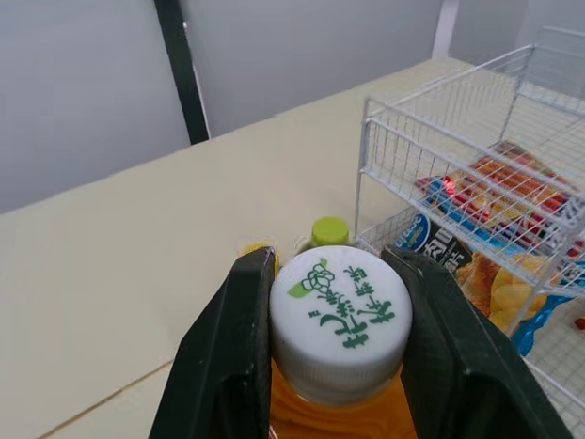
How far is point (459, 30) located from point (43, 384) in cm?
116.6

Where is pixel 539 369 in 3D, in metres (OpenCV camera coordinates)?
(0.240, 0.146, 0.350)

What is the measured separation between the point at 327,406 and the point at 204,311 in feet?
0.11

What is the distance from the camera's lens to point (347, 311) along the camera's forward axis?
0.08 metres

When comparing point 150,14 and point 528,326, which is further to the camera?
point 150,14

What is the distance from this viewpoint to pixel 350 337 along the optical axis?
0.237 feet

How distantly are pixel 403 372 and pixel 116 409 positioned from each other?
36.3cm

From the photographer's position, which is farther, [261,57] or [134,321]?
[261,57]

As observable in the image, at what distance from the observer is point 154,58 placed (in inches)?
28.66

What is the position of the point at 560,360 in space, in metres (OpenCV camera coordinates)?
(0.265, 0.140, 0.358)

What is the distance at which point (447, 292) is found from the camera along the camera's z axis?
0.233 ft

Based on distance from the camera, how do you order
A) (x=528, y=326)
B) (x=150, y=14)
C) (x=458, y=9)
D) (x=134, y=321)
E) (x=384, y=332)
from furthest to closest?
(x=458, y=9) > (x=150, y=14) > (x=134, y=321) > (x=528, y=326) > (x=384, y=332)

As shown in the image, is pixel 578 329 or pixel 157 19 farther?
pixel 157 19

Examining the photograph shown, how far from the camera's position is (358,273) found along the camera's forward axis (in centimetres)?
8.3

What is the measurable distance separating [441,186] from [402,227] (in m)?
0.07

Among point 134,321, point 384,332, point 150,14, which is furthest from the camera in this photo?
point 150,14

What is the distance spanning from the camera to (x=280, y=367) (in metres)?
0.08

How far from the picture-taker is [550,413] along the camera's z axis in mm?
53

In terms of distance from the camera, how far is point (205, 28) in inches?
30.08

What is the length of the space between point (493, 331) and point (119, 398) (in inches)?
15.34

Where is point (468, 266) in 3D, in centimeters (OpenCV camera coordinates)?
(16.2, 4.3, 33.5)

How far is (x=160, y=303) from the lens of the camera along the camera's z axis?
1.431ft
